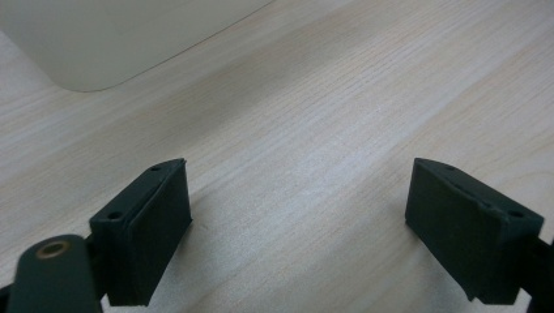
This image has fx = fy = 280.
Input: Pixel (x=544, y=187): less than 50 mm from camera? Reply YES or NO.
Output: NO
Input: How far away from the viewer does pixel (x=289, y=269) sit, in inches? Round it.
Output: roughly 4 in
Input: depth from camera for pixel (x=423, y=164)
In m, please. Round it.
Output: roughly 0.08 m
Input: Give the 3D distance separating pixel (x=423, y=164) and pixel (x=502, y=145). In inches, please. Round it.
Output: roughly 3 in
